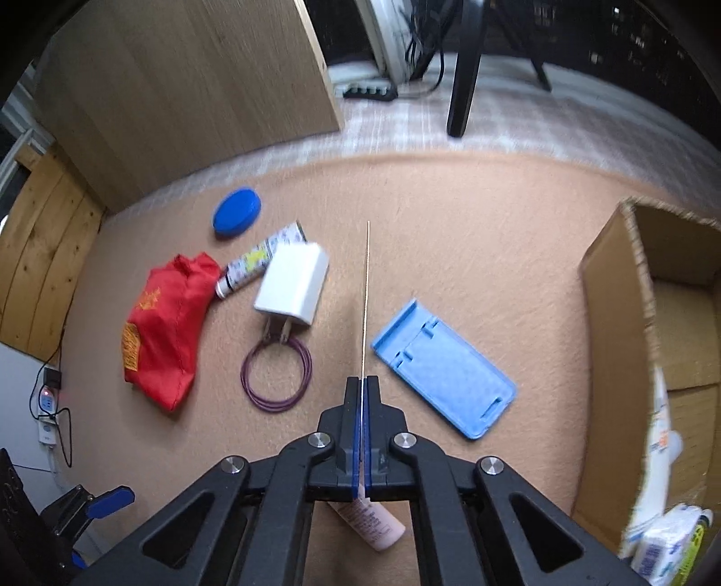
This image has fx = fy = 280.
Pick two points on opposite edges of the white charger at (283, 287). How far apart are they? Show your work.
Actual size: about 3.8 cm
Edges: (262, 280), (319, 299)
Size in the image = sqrt((319 - 262)^2 + (299 - 280)^2) = 60 px
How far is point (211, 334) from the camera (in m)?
0.194
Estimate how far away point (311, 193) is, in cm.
21.2
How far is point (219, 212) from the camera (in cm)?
22.4
